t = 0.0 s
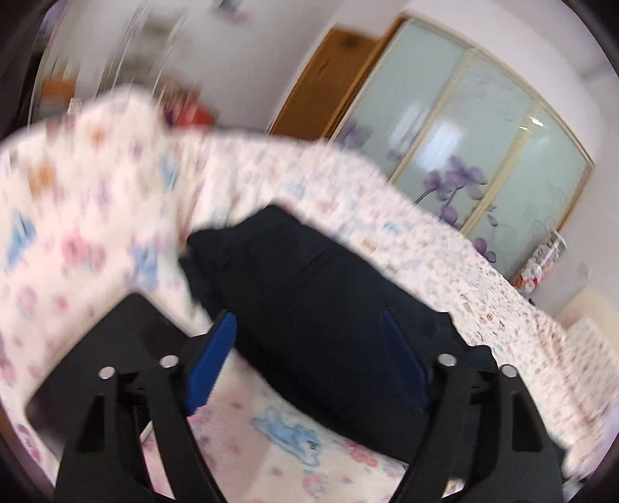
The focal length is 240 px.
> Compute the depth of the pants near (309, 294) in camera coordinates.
About 22.0 cm
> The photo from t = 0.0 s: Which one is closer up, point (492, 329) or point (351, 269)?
Point (351, 269)
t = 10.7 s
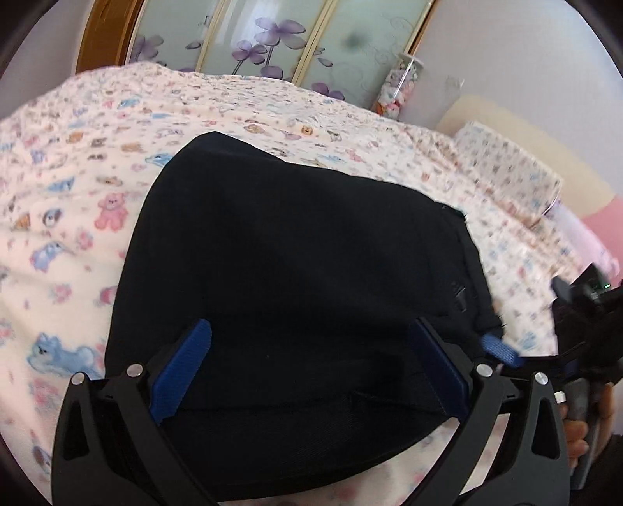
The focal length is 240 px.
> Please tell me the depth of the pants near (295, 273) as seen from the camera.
About 13.4 cm
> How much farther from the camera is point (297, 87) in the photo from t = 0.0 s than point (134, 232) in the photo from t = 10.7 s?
245.2 cm
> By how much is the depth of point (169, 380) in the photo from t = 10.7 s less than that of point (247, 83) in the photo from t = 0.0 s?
196.0 cm
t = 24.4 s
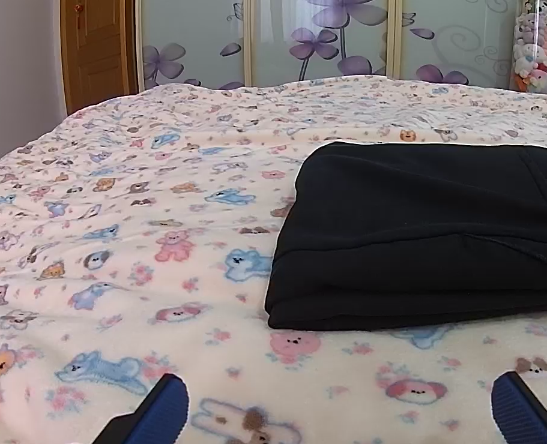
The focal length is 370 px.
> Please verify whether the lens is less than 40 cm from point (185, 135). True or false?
False
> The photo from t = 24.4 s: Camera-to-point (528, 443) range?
About 6.4 cm
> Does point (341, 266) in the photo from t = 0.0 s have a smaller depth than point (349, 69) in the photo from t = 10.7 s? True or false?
True
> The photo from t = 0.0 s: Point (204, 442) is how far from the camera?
About 9.3 cm
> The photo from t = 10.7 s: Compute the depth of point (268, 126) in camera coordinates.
About 38.9 cm
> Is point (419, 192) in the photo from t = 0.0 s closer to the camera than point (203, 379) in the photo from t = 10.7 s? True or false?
False
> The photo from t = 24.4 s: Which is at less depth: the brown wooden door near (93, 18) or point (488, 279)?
Point (488, 279)
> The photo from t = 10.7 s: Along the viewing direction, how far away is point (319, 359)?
About 12.1 cm
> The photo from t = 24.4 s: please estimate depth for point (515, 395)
About 7.7 cm
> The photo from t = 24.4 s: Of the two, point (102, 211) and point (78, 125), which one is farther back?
Point (78, 125)
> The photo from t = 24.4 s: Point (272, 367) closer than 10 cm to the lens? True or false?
False
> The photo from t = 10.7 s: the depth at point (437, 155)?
About 88.9 cm
